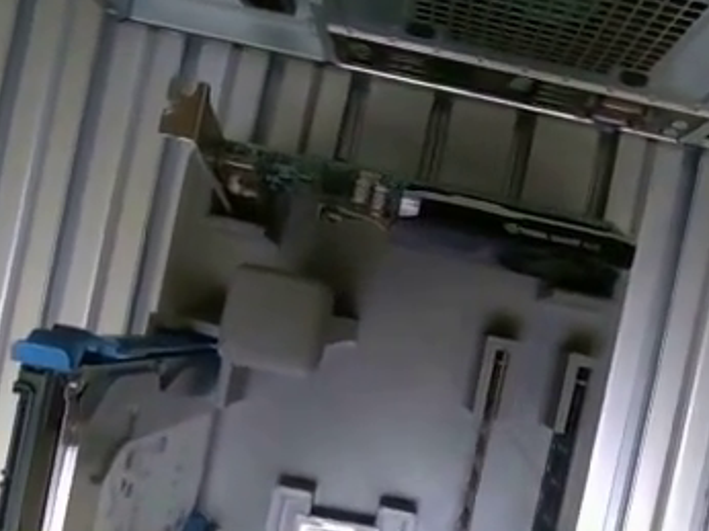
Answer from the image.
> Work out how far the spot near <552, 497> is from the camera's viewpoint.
Depth: 0.350 meters.
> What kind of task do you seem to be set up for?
Handling or assembling computer parts
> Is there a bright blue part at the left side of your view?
Yes, there is
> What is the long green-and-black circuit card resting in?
A grey molded tray
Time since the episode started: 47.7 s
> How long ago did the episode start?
47.7 s
